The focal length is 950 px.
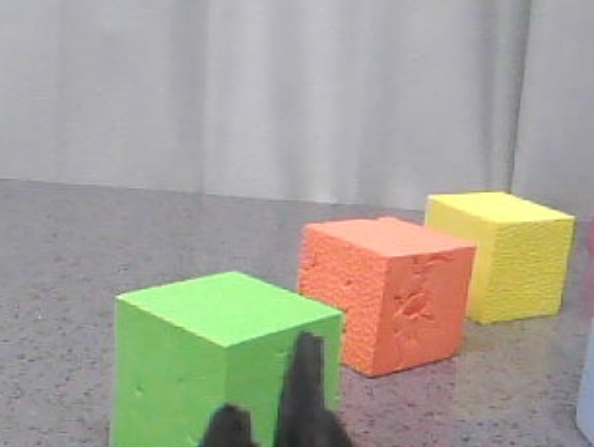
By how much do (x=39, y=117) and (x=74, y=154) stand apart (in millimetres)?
39

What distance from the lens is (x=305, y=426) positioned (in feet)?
0.357

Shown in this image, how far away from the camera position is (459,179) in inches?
31.45

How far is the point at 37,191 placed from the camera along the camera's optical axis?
0.748 m

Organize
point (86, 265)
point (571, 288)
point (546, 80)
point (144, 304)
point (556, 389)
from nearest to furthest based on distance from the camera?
point (144, 304) → point (556, 389) → point (86, 265) → point (571, 288) → point (546, 80)

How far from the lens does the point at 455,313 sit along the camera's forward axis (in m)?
0.469

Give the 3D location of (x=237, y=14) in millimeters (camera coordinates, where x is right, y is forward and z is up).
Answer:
(-46, 753, 163)

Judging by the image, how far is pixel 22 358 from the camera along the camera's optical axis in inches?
16.93

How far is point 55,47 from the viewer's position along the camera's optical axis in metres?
0.751

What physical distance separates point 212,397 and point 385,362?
0.496 ft

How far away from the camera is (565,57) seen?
30.03 inches

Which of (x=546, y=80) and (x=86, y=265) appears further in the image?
(x=546, y=80)

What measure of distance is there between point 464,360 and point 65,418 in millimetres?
202

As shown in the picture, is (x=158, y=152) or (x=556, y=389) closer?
(x=556, y=389)

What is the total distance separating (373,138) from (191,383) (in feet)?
1.618

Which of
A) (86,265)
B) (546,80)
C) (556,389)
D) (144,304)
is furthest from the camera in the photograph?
(546,80)

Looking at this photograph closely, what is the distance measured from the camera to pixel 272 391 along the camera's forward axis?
1.067 feet

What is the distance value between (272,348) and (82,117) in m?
0.492

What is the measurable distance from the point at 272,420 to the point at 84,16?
19.73 inches

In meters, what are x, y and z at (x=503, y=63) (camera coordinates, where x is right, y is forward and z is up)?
(0.167, 0.779, 0.129)

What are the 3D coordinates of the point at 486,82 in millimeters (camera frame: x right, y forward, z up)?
(153, 779, 114)

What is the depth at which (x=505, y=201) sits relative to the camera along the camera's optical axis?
1.864 feet
